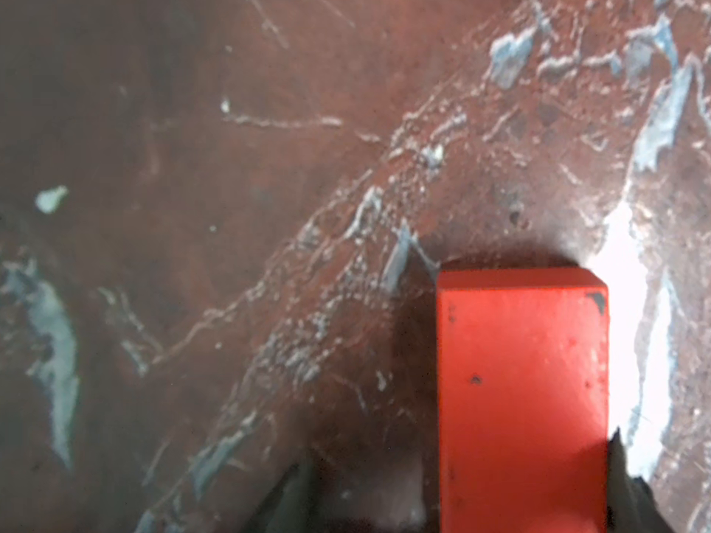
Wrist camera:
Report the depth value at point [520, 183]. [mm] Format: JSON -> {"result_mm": 90}
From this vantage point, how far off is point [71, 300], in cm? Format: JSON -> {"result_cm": 10.4}
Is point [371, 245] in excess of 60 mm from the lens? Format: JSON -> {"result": true}
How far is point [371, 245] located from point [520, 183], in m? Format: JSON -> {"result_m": 0.031}
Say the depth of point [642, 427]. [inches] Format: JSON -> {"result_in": 3.9}
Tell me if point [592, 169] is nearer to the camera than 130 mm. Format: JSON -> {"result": true}
